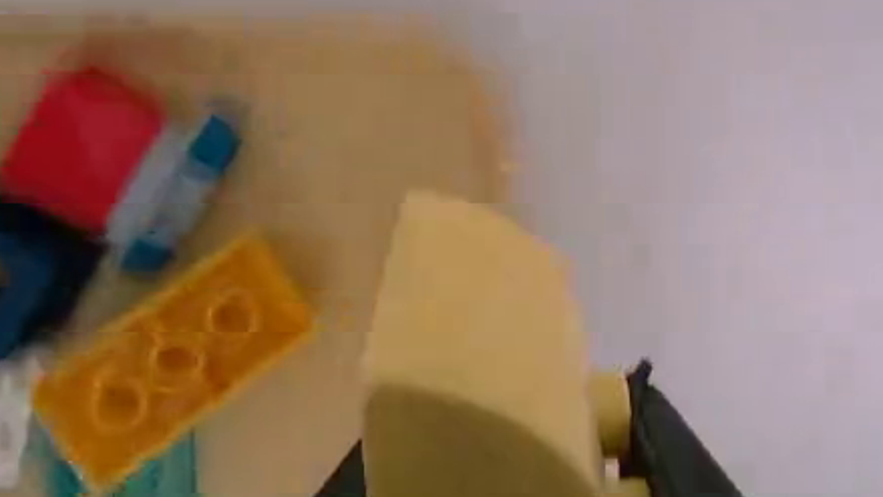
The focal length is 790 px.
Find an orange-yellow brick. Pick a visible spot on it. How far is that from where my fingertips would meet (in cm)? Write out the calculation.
Where the fingertips would meet: at (522, 431), depth ≈ 9.5 cm
Orange-yellow brick: at (171, 361), depth ≈ 19.7 cm
Forward = object depth − fingertip depth = 19.7 − 9.5 = 10.2 cm
Right of the fingertips ≈ -8.8 cm
Down from the fingertips ≈ 2.0 cm
Distance = √(forward² + right² + down²) = √(10.2² + (-8.8)² + 2.0²) = 13.6 cm
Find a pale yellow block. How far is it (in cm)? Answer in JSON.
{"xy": [473, 421], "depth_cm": 6.3}
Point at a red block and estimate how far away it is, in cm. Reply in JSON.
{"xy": [79, 145], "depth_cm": 19.4}
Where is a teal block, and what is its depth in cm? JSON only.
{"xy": [129, 495], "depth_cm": 21.5}
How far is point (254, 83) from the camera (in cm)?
21.4
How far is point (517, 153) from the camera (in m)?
0.21
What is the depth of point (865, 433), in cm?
20.0
